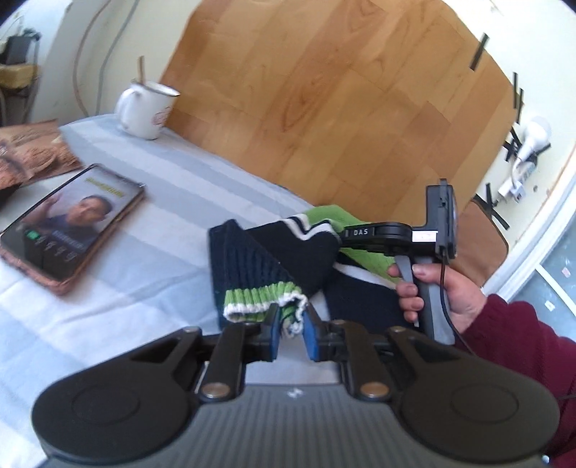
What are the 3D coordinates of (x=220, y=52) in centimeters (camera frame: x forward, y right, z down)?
(38.1, -13.4, -35.2)

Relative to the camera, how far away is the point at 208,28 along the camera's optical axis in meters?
0.35

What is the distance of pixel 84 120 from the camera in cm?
28.8

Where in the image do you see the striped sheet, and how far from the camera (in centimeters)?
(162,201), 25.9 centimeters

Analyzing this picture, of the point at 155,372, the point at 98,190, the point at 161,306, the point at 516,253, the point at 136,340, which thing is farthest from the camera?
the point at 516,253

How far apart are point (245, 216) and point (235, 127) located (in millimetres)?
234

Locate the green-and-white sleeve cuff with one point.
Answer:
(259,296)

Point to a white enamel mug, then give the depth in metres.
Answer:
(145, 107), 0.315 metres

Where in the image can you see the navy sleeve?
[244, 259]

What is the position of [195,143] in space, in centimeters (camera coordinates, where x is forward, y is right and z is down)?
(47.1, -19.2, -20.1)

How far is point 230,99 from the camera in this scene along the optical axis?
43.8 cm

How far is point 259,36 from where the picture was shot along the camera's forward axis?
368 millimetres

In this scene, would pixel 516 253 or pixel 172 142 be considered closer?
pixel 172 142

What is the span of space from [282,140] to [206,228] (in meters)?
0.30

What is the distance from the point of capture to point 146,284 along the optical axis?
0.17 m

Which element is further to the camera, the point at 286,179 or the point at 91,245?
the point at 286,179

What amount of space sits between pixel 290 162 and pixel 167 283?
1.290ft

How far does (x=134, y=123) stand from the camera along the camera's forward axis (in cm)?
32.2

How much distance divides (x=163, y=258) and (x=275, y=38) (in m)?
0.42

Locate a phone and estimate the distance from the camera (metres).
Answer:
[72, 223], 0.150 metres

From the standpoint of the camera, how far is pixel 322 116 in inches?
18.51

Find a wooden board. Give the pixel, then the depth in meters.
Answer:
(324, 107), 0.460 meters

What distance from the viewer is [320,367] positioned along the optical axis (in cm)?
20.3
